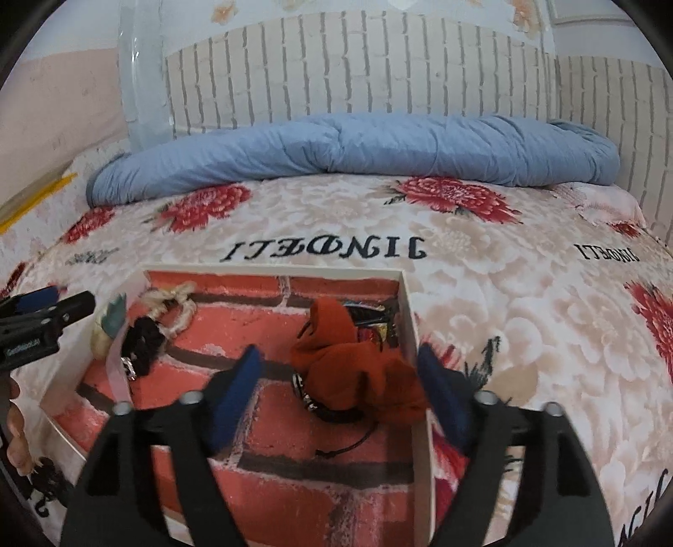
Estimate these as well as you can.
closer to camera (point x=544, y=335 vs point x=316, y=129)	point x=544, y=335
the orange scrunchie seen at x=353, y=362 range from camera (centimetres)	11.7
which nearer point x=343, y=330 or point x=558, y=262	point x=343, y=330
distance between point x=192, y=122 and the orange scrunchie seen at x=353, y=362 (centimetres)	125.0
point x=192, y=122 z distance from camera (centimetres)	88.3
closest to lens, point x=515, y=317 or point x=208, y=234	point x=515, y=317
